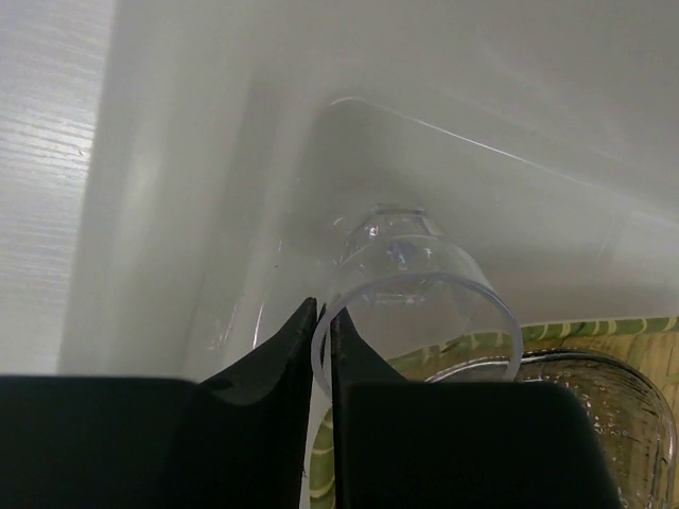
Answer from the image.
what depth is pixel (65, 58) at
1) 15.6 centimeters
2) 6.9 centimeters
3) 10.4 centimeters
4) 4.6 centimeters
1) 15.6 centimeters
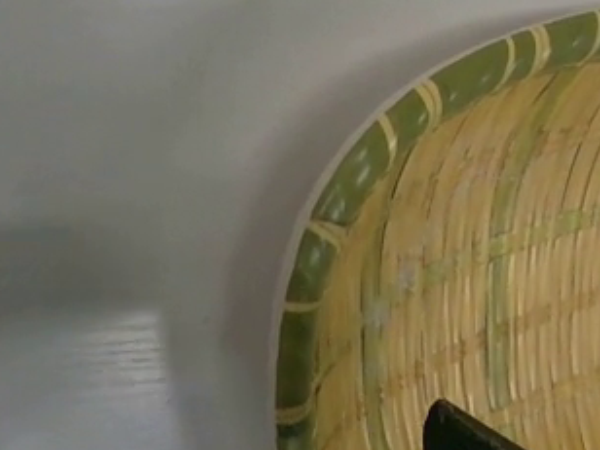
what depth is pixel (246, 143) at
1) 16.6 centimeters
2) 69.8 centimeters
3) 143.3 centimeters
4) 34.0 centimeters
1) 16.6 centimeters
